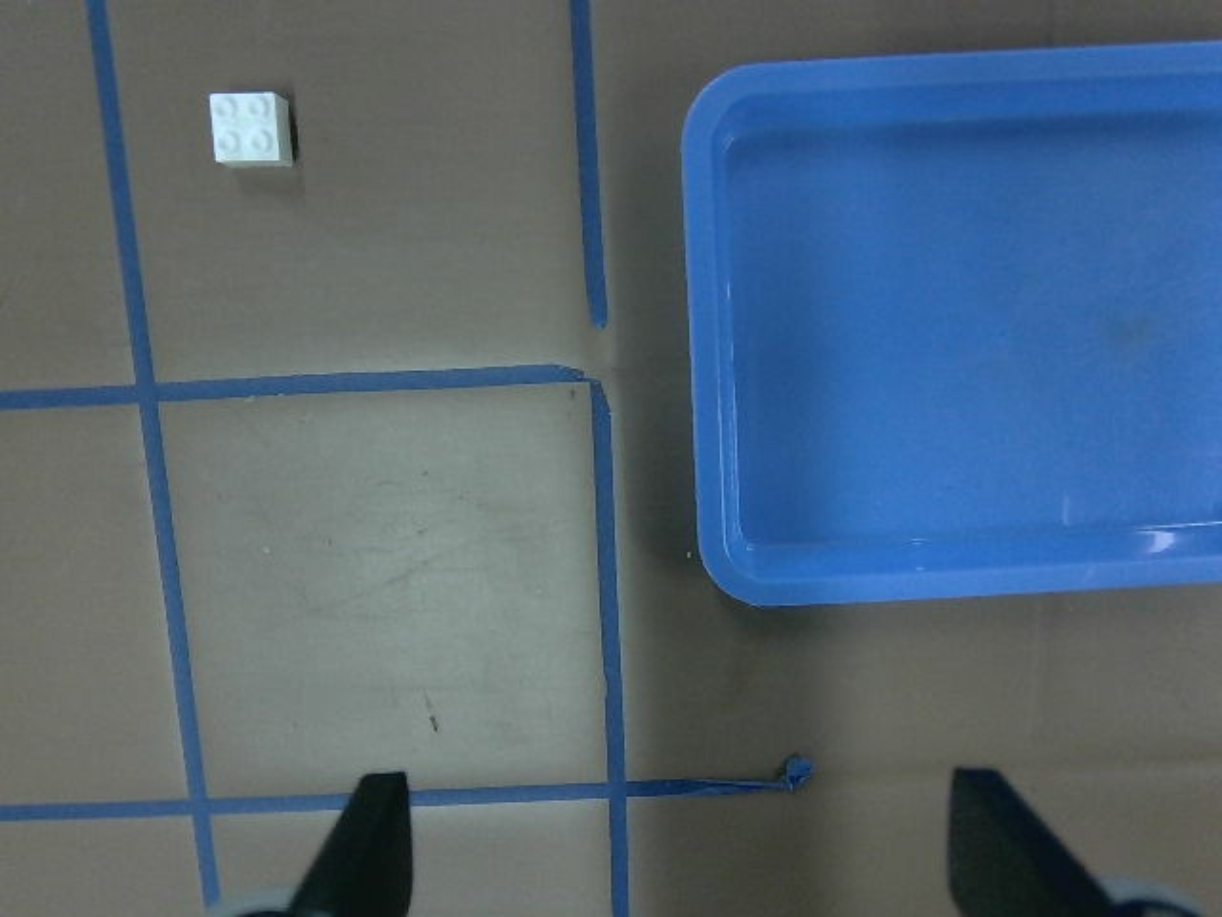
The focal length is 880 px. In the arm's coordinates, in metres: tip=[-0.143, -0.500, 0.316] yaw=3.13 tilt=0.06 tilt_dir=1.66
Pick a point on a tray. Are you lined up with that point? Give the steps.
Tray: pixel (713, 384)
Spot straight below the gripper: (635, 469)
Offset right in the picture ≈ 0.037 m
Offset up in the picture ≈ 0.048 m
Picture right, in the arm's axes = (cos(yaw), sin(yaw)) = (cos(3.13), sin(3.13)) = (-1.000, 0.012)
Picture up, in the arm's axes = (-sin(yaw), cos(yaw)) = (-0.012, -1.000)
Move = offset right × picture right + offset up × picture up = 0.037 × (-1.000, 0.012) + 0.048 × (-0.012, -1.000) = (-0.038, -0.048) m
Target = tip + move = (-0.143, -0.500) + (-0.038, -0.048) = (-0.181, -0.548) m
Length of the move = √((-0.038)² + (-0.048)²) = 0.061 m
Lined up (within 0.02 m)? 0.061 ≥ 0.02, so no
